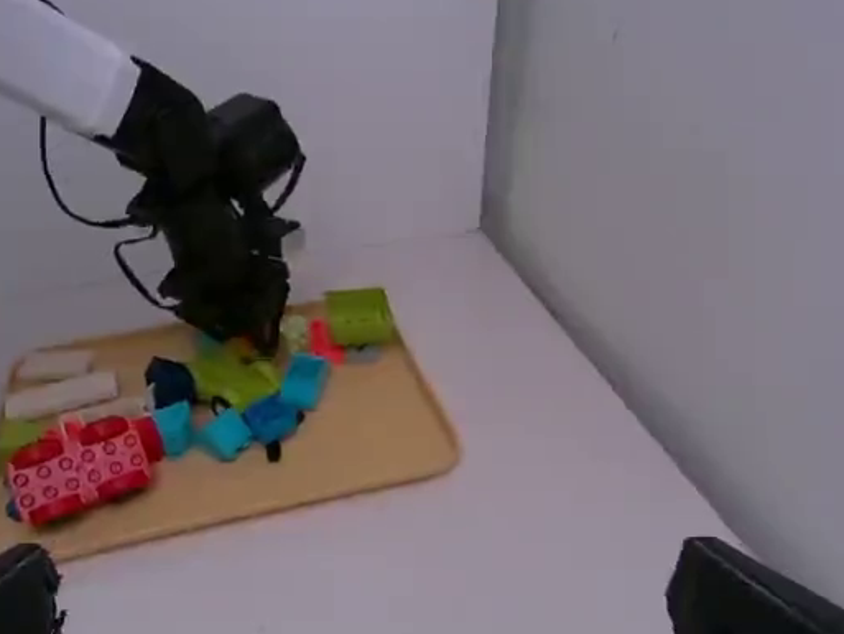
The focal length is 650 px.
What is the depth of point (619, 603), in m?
0.425
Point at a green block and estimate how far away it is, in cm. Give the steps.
Pixel: (357, 312)
Opposite edges: (329, 319), (391, 314)
Size in the image = √((391 - 329)² + (319 - 314)²) = 62 px
True size ≈ 6.1 cm
Depth = focal length × true size / size in the image = 650 × 6.1 / 62 = 64.0 cm
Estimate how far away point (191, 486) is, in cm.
51.0
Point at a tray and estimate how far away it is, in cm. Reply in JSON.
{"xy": [380, 432], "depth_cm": 55.5}
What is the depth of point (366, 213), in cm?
81.3
